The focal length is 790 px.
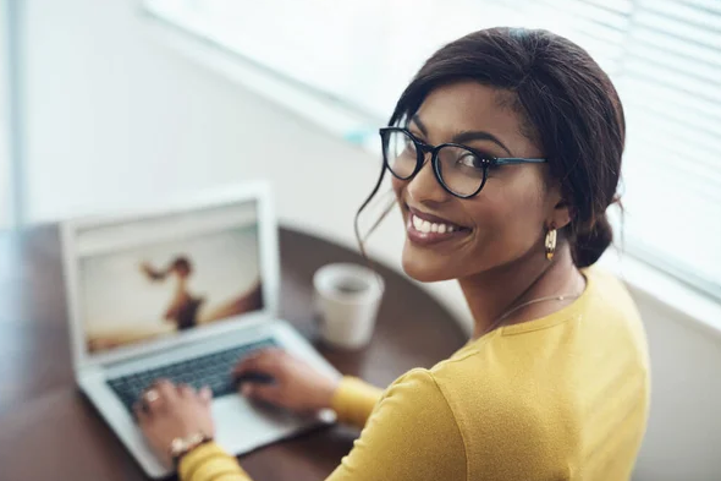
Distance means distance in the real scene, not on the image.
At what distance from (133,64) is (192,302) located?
4.18 feet

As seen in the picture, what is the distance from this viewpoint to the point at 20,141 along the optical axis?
8.43ft

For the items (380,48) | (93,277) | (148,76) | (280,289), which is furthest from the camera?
(148,76)

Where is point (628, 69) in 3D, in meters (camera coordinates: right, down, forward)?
(0.42, -0.27, 1.23)

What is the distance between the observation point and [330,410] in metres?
1.11

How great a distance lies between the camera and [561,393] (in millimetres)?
795

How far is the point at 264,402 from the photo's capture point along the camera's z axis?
3.72 feet

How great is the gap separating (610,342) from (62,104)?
2.05 meters

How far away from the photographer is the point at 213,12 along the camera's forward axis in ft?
6.86

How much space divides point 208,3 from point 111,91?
46cm

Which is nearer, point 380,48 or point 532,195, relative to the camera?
point 532,195

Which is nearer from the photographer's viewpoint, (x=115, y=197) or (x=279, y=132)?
(x=279, y=132)

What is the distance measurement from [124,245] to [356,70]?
79cm

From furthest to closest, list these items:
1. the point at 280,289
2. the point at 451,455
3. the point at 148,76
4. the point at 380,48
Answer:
the point at 148,76
the point at 380,48
the point at 280,289
the point at 451,455

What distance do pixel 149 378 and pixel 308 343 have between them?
0.86 feet

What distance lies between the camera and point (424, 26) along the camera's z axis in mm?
1571

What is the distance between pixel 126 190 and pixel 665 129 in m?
1.73

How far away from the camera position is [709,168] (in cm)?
117

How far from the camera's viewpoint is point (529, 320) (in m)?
0.86

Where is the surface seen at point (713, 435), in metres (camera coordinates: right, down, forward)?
(0.50, 0.28, 1.13)

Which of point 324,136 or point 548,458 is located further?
point 324,136

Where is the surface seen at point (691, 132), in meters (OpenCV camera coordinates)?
(0.49, -0.16, 1.18)

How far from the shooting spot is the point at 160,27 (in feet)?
7.13
